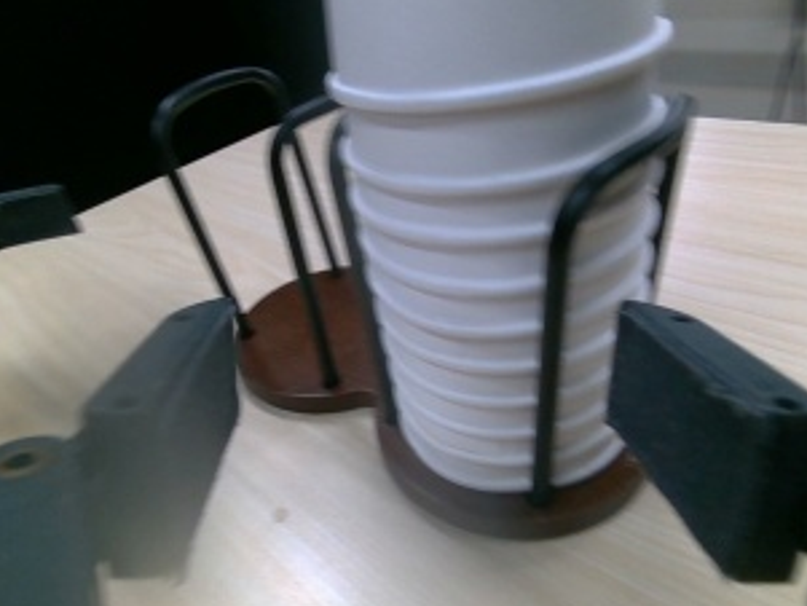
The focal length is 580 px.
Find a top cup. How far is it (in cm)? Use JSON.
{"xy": [430, 36], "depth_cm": 11.9}
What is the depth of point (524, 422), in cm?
17.4
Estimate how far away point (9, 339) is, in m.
0.360
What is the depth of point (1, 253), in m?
0.478
